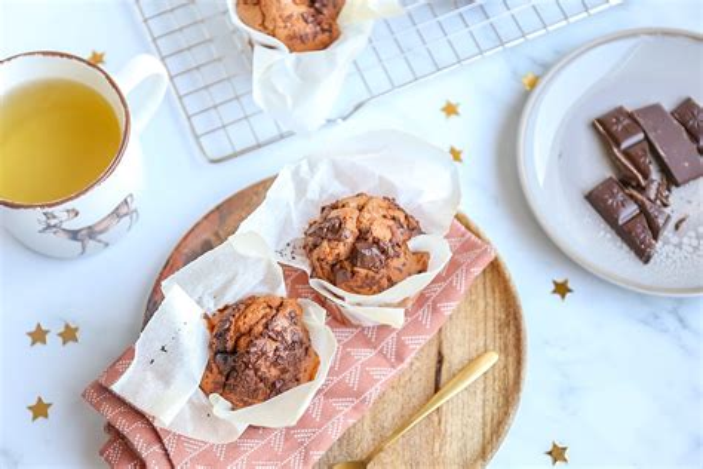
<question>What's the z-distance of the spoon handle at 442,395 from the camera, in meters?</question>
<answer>Depth: 0.819 m.</answer>
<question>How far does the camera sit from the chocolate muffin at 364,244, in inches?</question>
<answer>Around 30.9 in.</answer>
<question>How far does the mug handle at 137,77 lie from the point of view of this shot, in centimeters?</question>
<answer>I'd estimate 79.9 cm.</answer>
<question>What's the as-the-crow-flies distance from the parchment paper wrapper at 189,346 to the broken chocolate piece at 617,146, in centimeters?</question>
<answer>Estimated: 29.6 cm.</answer>
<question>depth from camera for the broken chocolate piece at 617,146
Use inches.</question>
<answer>34.9 in or so.</answer>
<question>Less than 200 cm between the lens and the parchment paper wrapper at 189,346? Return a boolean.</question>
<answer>true</answer>
